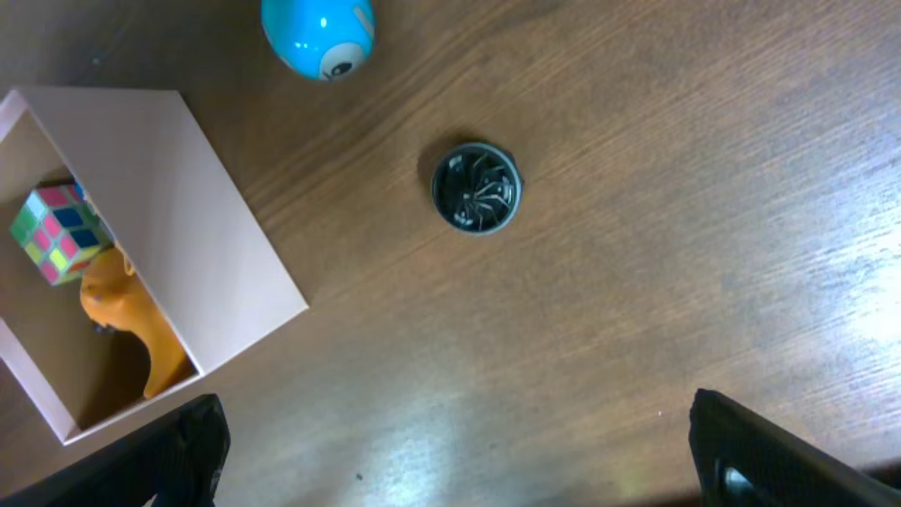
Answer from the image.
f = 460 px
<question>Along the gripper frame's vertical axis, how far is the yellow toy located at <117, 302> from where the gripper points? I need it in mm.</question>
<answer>down 89 millimeters</answer>
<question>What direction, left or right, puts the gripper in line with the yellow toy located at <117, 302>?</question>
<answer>left</answer>
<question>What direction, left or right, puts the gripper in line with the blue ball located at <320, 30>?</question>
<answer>left</answer>
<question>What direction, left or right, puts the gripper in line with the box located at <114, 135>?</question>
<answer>left</answer>
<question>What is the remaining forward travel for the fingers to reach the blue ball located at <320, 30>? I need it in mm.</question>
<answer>approximately 185 millimeters</answer>
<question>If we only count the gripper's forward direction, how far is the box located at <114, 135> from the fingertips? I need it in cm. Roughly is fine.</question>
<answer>approximately 20 centimeters</answer>
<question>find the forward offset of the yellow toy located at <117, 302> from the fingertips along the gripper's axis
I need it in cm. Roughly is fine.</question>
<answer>approximately 20 centimeters</answer>
